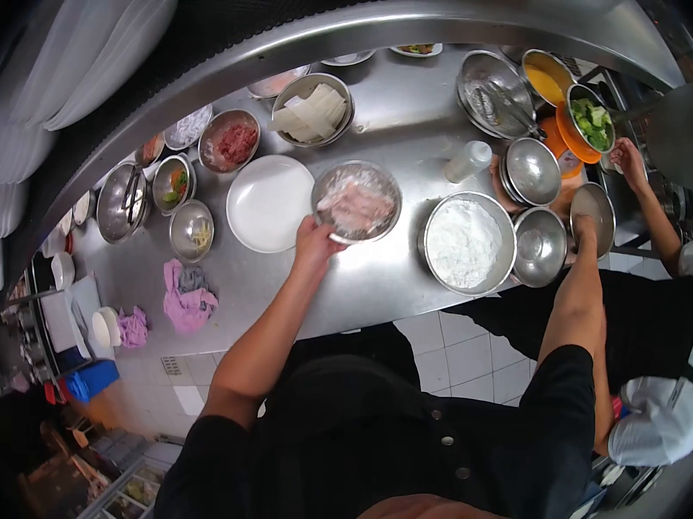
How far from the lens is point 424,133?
0.57 meters

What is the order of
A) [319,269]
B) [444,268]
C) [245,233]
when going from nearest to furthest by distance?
[319,269], [444,268], [245,233]

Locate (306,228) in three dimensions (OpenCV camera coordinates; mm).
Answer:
(-76, -57, 491)

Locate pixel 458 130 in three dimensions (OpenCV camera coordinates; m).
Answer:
(0.279, -0.327, 0.569)

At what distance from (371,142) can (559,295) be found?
1.764 feet

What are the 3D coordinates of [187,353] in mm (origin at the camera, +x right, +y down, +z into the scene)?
(-535, 312, 733)

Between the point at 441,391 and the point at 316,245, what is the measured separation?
1.61 metres

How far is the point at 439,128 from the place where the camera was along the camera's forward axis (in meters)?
0.57

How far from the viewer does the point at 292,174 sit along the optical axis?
0.58 m

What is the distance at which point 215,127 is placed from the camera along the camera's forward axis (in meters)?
0.57

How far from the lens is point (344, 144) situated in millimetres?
624

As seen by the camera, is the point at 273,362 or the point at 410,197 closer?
the point at 273,362

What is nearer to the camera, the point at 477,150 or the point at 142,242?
the point at 477,150

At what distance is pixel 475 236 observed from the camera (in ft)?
1.84

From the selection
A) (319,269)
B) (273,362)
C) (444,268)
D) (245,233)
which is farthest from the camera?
(245,233)

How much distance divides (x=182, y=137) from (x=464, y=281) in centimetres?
81.1

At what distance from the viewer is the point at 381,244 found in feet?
2.03

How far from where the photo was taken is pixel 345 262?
630 millimetres

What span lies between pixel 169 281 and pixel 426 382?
1.57m

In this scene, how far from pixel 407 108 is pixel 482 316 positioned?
3.438 feet

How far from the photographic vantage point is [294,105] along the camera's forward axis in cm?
51.0

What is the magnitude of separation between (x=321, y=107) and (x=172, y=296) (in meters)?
0.62
